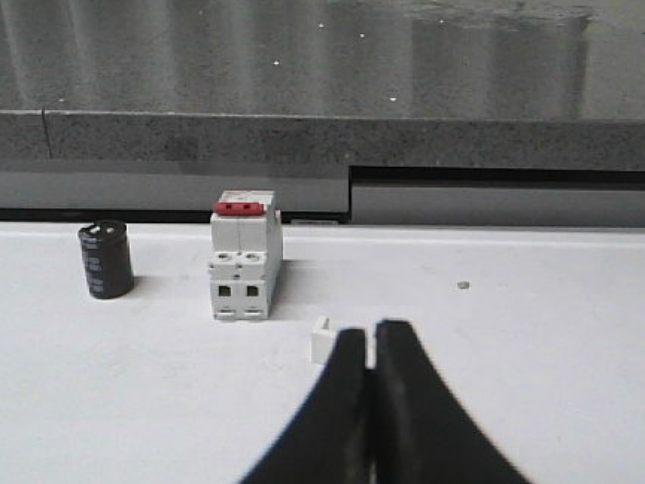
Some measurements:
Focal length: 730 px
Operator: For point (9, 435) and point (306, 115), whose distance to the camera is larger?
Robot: Farther: point (306, 115)
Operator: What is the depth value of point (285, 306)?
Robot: Looks like 49.7 centimeters.
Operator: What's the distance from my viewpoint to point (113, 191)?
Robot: It's about 60.9 centimeters away.
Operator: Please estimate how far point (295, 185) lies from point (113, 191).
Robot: Close to 14.9 centimeters.
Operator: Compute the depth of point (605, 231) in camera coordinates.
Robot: 57.6 centimeters or so.
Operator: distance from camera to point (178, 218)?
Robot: I'd say 61.4 centimeters.
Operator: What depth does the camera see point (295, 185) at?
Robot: 58.9 centimeters, roughly.
